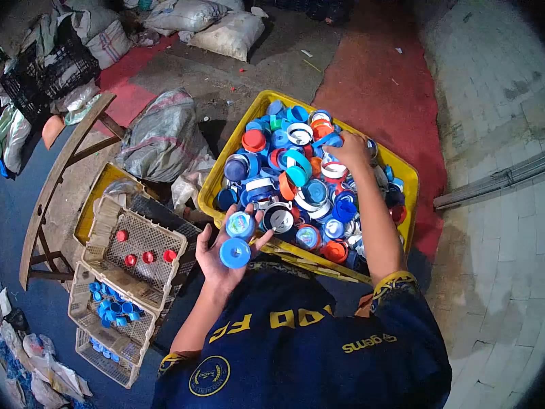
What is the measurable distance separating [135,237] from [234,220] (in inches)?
30.36

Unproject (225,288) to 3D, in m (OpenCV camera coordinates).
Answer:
(-0.088, 0.160, 0.367)

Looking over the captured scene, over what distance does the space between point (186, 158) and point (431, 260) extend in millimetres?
2283

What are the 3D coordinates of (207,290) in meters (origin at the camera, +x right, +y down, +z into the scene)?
(-0.123, 0.165, 0.364)

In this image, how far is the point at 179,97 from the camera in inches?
45.48

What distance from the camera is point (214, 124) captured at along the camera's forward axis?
2069 mm

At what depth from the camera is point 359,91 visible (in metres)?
1.964

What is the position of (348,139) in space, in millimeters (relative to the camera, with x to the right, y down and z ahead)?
(184, -156, 467)

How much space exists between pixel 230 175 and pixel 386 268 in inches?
16.32

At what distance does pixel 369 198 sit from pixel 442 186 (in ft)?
6.478

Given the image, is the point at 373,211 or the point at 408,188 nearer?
the point at 373,211

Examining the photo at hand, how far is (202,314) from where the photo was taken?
0.352 metres

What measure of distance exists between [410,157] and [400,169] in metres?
1.600

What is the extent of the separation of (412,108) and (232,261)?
275.3 cm

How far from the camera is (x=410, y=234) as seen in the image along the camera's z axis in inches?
22.10

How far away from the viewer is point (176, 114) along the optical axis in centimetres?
111.6

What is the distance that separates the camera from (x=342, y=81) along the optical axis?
1.985 metres

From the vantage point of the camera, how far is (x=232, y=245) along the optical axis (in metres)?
0.381

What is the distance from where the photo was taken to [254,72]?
179.7cm
